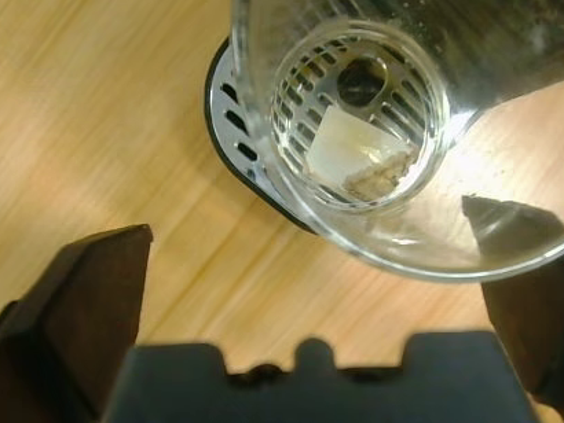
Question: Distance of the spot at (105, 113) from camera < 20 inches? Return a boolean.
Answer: True

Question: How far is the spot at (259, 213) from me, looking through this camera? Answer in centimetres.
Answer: 17.0 centimetres.

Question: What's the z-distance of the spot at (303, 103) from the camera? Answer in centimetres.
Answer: 14.1 centimetres.

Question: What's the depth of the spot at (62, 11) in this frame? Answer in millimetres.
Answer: 160 millimetres.

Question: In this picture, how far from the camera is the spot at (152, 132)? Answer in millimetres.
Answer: 164 millimetres.

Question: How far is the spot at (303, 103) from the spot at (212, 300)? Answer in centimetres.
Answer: 8.7 centimetres.

